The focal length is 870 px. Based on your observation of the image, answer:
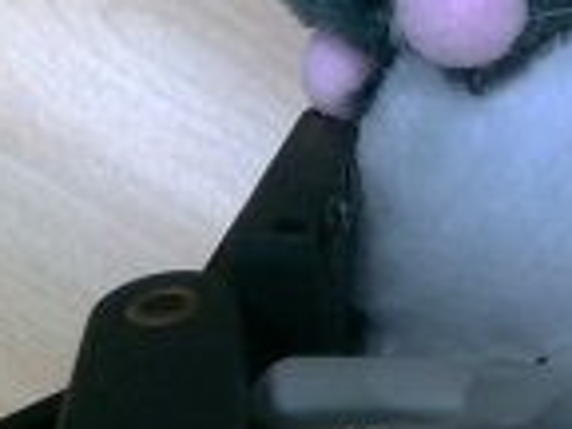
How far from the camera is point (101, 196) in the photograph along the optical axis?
244 mm

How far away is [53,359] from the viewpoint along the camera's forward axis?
0.256 metres

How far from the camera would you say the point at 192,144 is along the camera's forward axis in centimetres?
23.4

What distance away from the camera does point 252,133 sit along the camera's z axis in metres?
0.230

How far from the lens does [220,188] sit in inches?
9.23

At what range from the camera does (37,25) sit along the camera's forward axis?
0.240 metres
